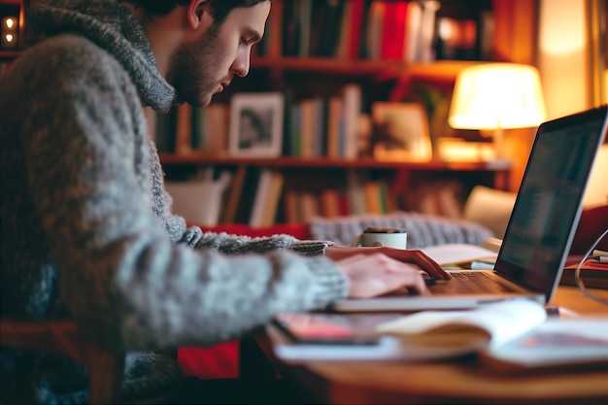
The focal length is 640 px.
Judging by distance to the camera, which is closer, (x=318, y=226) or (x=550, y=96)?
(x=318, y=226)

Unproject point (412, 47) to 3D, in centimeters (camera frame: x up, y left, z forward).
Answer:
(74, -51, 304)

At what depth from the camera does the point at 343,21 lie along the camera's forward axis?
2.97 metres

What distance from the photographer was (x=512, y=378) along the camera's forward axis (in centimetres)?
57

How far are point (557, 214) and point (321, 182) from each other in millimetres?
2426

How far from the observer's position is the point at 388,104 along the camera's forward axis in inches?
122

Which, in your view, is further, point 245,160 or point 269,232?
point 245,160

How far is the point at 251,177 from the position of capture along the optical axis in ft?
9.74

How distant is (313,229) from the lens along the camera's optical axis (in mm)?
2092

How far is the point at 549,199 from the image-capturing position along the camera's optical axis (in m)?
0.88

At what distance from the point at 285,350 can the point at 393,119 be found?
257cm

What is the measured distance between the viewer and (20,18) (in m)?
1.13

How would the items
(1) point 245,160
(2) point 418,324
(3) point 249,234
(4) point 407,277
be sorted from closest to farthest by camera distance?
(2) point 418,324 → (4) point 407,277 → (3) point 249,234 → (1) point 245,160

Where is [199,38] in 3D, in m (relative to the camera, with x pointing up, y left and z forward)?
(0.26, 0.17, 1.02)

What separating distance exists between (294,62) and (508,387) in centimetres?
252

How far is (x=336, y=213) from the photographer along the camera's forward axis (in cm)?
306

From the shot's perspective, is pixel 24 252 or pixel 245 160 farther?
pixel 245 160

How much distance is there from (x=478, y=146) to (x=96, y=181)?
2.78 metres

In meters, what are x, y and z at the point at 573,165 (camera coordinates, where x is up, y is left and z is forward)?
(0.05, -0.34, 0.82)

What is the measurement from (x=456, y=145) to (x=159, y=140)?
56.1 inches

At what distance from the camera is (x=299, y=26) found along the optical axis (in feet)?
9.65

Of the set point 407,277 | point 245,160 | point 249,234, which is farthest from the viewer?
point 245,160

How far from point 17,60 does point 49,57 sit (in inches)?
4.2
